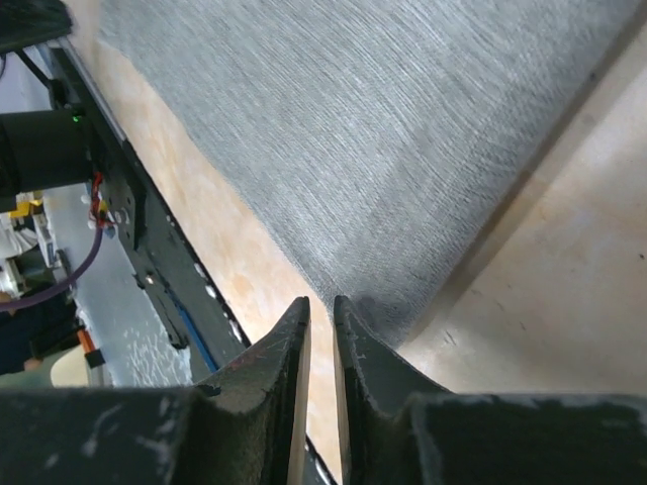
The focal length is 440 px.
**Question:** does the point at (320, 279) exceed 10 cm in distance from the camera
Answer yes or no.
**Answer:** Yes

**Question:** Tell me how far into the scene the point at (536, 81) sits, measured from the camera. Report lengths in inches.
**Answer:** Maybe 3.6 in.

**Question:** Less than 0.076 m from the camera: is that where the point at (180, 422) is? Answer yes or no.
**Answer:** Yes

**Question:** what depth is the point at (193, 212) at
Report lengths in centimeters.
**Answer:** Roughly 26.8 cm from the viewpoint.

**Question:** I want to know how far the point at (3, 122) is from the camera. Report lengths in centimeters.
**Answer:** 32.5 cm or so.

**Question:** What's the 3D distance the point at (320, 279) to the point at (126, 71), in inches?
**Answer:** That's roughly 8.5 in.

